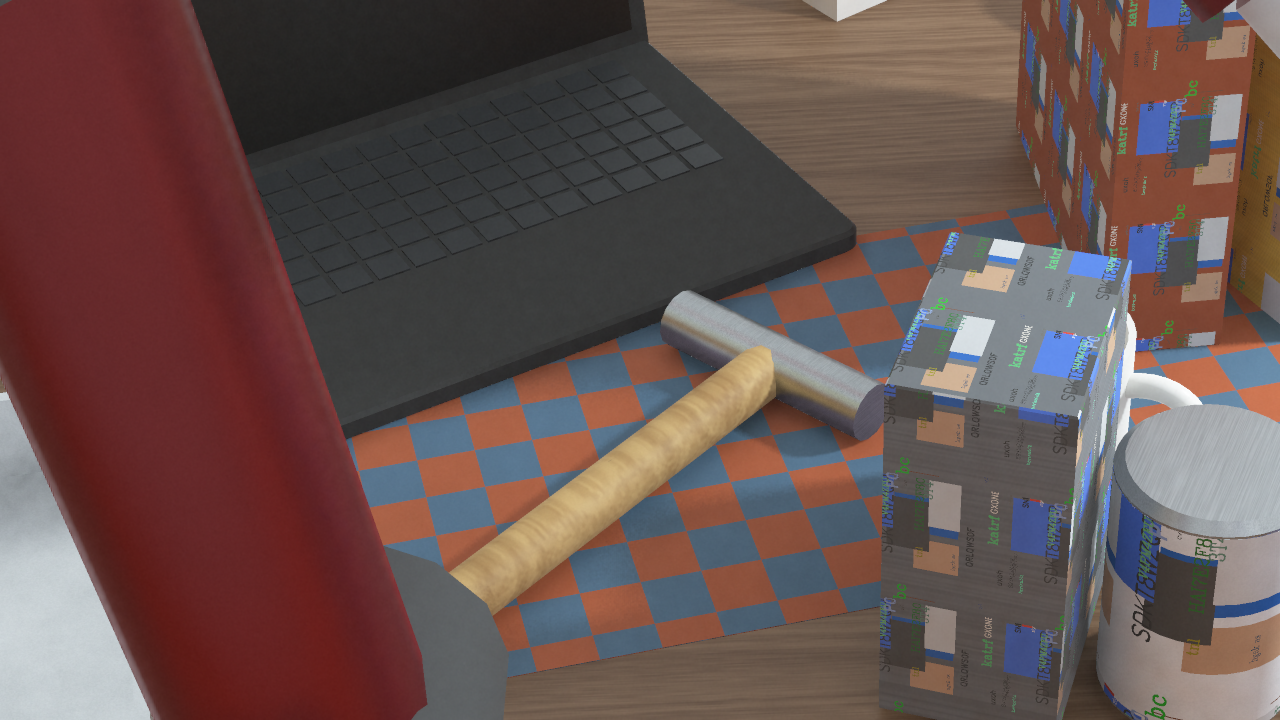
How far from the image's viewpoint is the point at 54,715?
102.7 centimetres

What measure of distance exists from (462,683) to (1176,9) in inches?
19.09

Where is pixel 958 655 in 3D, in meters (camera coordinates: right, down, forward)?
(0.119, 0.110, 0.983)

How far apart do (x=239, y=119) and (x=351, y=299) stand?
13.4 cm

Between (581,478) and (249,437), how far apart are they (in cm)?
45.8

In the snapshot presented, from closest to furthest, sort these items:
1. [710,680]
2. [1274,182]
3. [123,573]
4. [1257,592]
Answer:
[123,573] → [1257,592] → [710,680] → [1274,182]

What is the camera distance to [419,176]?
129.8cm

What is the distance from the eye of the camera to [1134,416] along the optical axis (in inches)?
45.18

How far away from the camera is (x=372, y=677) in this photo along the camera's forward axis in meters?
0.698

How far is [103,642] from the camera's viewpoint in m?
1.059

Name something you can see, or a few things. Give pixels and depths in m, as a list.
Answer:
- box (999, 479): 0.926 m
- hammer (676, 438): 1.113 m

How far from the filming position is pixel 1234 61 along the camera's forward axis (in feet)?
3.585

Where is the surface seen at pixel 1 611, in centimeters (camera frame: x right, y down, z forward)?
(-26.1, 10.3, 107.6)

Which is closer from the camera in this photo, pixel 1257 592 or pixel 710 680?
pixel 1257 592

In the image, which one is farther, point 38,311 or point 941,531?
point 941,531

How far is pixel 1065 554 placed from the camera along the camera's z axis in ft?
3.072

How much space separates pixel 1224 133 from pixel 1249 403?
0.122 metres

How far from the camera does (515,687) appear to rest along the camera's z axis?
103.3 cm
